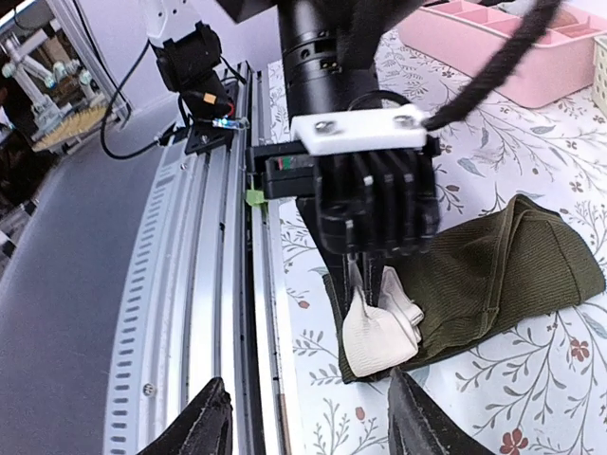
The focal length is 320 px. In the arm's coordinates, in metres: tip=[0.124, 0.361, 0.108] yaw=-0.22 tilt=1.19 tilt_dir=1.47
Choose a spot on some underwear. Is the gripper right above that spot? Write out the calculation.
Underwear: at (503, 270)
Where the gripper would land: (358, 421)
Gap right in the image ≈ 0.104 m
Gap up in the image ≈ 0.070 m
Image right, in the arm's axes = (cos(yaw), sin(yaw)) = (cos(-0.22), sin(-0.22)) = (0.976, -0.218)
Image up, in the arm's axes = (-sin(yaw), cos(yaw)) = (0.218, 0.976)
Move = gap right · image right + gap up · image up = 0.104 · (0.976, -0.218) + 0.070 · (0.218, 0.976) = (0.117, 0.046) m
Goal = tip + move = (0.124, 0.361) + (0.117, 0.046) = (0.241, 0.407) m
Distance to move = √(0.117² + 0.046²) = 0.126 m
Lined up (within 0.02 m)? 0.126 ≥ 0.02, so no
